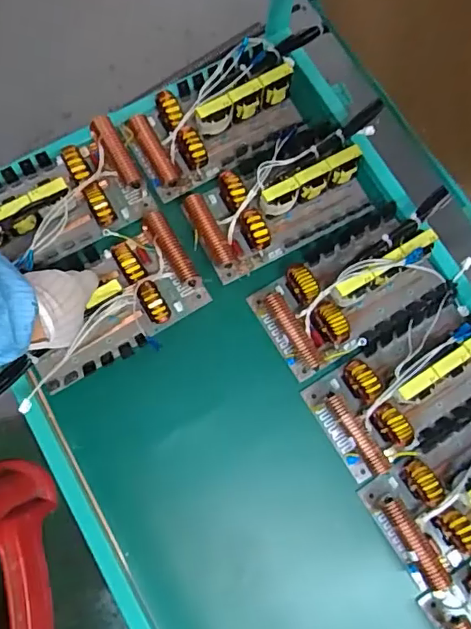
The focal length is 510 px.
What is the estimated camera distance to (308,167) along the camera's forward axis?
632 mm

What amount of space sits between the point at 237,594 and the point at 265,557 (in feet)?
0.171

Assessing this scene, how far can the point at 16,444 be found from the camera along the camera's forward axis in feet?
2.657

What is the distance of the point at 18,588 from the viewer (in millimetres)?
640

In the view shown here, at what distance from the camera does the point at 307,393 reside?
0.623 meters

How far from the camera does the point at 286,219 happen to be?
0.677 meters

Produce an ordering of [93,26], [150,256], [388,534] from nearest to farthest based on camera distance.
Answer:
[388,534]
[150,256]
[93,26]

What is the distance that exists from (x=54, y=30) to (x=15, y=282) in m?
0.995

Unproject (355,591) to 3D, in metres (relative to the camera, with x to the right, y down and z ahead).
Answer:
(0.139, 0.320, 0.594)

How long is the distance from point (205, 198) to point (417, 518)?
18.04 inches

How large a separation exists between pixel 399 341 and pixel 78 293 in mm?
386

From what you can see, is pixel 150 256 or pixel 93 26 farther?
pixel 93 26

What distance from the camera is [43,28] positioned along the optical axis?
1.166 meters

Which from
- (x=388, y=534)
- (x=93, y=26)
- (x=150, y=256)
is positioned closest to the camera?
(x=388, y=534)

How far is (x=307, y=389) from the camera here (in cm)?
62.3

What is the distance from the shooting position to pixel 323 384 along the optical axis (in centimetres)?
62.3

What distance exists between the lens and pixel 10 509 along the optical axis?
0.688m

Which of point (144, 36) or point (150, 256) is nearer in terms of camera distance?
point (150, 256)

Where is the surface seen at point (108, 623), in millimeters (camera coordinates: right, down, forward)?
(-186, 452, 752)

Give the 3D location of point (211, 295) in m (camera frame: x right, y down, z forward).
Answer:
(-0.031, -0.025, 0.657)

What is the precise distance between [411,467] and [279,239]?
312 millimetres

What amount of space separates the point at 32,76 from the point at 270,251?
3.059ft

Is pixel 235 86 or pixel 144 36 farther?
pixel 144 36
